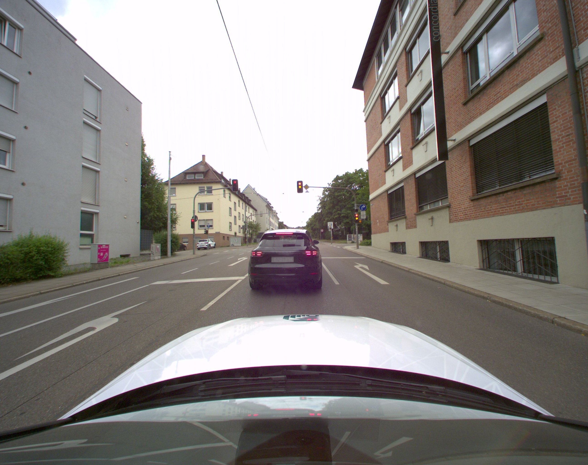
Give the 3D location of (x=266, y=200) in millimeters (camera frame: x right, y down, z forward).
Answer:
(-10320, -9661, 70921)

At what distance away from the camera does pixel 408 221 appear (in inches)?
514

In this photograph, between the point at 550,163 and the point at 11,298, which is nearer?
the point at 550,163

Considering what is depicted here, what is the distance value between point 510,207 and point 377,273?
176 inches

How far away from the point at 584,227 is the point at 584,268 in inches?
36.3

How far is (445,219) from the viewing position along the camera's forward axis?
9.71 m

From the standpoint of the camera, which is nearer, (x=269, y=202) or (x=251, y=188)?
(x=251, y=188)

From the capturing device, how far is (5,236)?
9724 mm

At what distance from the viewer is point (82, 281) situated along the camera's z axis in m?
8.49

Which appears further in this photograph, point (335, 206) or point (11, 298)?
point (335, 206)

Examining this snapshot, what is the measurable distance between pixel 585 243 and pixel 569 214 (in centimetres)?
78

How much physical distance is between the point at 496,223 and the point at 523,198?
1100 millimetres

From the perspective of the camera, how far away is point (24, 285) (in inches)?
311

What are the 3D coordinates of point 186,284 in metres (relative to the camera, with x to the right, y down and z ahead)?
(-3.60, 1.71, 7.11)

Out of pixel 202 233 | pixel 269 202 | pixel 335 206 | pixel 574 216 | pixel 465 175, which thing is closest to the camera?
pixel 574 216

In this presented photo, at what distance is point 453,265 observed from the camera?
8.61 m

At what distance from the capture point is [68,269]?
37.1ft

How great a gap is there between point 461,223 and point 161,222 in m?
22.6

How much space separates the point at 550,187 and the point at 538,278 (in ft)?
7.82

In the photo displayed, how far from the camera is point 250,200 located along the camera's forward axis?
64.0m

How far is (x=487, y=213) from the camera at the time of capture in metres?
7.56

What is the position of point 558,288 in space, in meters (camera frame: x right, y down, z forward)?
(6.03, 1.31, 5.09)

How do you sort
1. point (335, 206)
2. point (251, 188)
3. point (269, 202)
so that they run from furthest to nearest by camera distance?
point (269, 202), point (251, 188), point (335, 206)
